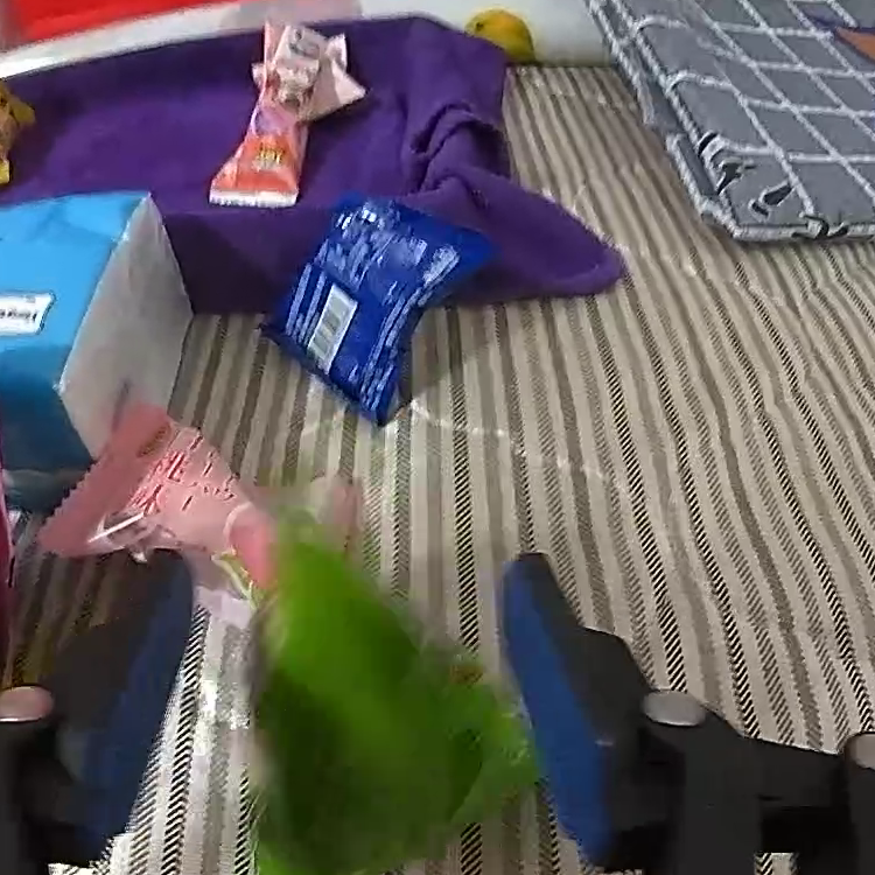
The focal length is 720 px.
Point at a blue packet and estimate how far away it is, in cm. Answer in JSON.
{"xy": [349, 314], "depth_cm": 20.8}
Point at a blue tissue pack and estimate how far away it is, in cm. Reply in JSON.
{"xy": [77, 299], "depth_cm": 16.9}
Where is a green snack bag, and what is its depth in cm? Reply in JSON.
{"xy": [376, 772], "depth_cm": 10.3}
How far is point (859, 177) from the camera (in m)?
0.235
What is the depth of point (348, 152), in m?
0.307
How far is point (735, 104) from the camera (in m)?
0.257
